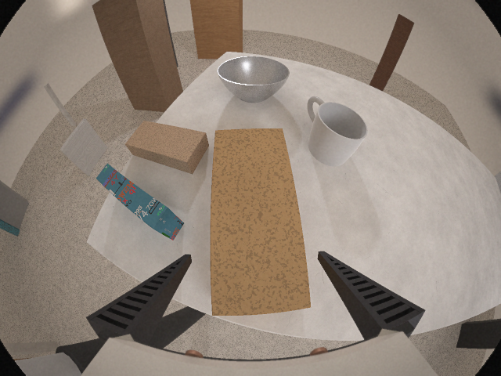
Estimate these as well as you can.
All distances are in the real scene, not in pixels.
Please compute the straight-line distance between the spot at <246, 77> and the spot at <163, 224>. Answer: Approx. 33 cm.
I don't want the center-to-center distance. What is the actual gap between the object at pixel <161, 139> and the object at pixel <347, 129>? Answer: Approx. 15 cm.
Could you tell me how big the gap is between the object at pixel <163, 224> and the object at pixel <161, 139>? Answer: Approx. 5 cm.
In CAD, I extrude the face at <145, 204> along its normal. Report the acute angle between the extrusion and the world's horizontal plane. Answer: Approx. 90°.
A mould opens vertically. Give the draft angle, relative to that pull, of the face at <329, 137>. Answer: Approx. 0°.
